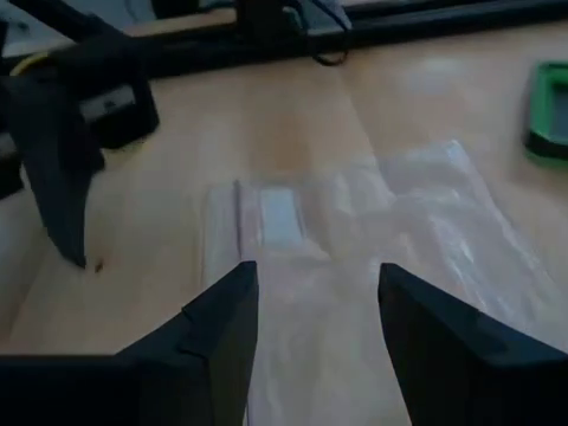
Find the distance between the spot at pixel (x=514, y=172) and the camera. 24.2cm
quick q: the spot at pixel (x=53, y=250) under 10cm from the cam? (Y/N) N
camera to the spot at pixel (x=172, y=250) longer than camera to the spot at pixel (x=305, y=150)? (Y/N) N
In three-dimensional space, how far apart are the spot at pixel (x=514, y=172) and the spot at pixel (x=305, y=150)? 13.5cm
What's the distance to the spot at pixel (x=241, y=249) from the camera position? 22.0cm
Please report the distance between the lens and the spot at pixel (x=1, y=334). 19.5cm
